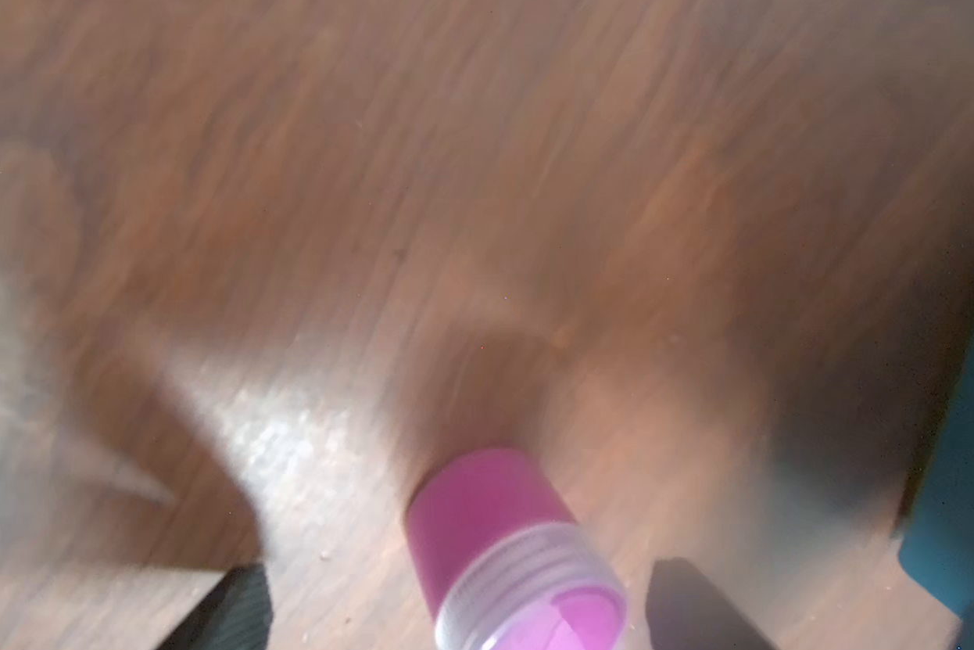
To get my fingers lined up with the pink can at (484, 516), which way and how far do I move sideways? Tell me briefly.
0.4 centimetres right.
how far up or down should you move the gripper, in its own frame, to line up on the pink can at (484, 516)? Tell me briefly.
Target offset 0.9 centimetres up.
